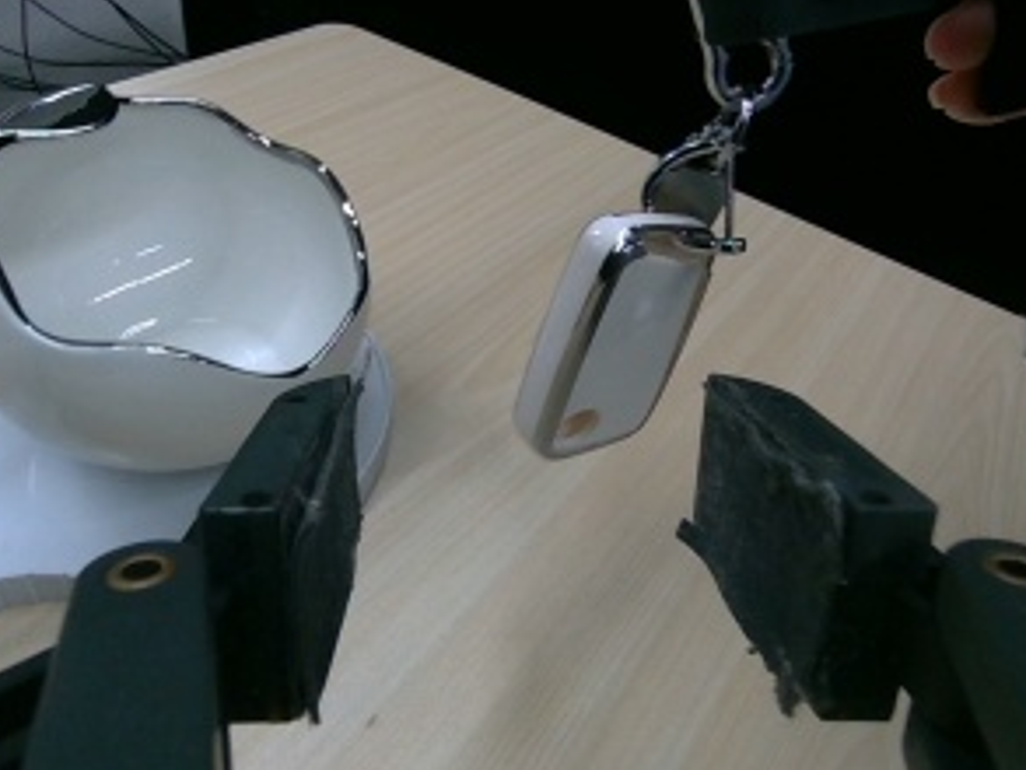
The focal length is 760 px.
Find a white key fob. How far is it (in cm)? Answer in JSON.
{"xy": [625, 299], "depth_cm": 16.4}
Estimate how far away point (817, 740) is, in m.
0.24
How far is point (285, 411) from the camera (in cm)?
9.3
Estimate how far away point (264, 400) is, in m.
0.22
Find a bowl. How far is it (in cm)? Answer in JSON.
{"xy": [152, 281], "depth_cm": 28.8}
